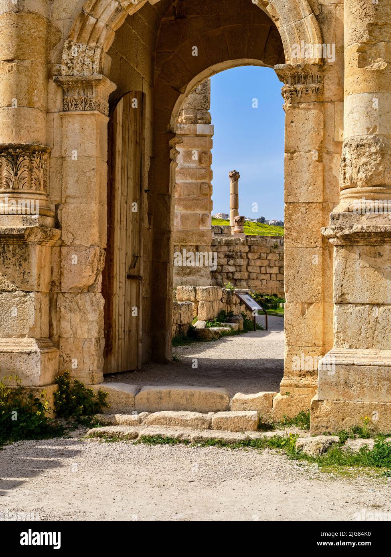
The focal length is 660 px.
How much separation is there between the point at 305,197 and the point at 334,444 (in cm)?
227

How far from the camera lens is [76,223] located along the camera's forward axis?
6602 mm

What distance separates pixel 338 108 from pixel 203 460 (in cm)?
342

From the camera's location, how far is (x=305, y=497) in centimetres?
427

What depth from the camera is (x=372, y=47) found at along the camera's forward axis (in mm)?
5773

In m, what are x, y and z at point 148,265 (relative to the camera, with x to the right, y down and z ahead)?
(-0.67, -0.19, 9.40)

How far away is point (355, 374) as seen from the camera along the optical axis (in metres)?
5.56

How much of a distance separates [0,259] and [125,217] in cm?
190

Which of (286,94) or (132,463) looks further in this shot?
(286,94)

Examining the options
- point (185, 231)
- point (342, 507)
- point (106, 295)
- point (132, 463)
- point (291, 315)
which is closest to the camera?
point (342, 507)

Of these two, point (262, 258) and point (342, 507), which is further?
point (262, 258)

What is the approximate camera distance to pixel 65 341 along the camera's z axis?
261 inches

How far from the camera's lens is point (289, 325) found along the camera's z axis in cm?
611

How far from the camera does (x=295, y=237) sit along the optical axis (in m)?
6.13

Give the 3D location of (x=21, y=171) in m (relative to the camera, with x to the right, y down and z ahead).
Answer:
(-1.71, -1.05, 6.44)

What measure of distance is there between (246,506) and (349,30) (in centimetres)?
420

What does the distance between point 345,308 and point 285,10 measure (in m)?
2.86

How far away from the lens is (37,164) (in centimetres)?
652

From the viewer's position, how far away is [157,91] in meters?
9.52

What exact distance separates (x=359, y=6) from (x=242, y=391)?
12.8 feet

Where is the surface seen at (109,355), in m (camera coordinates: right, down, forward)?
(-0.98, 0.88, 7.46)

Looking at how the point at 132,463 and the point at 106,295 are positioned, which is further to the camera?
the point at 106,295

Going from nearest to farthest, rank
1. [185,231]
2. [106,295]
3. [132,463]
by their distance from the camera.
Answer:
[132,463] → [106,295] → [185,231]
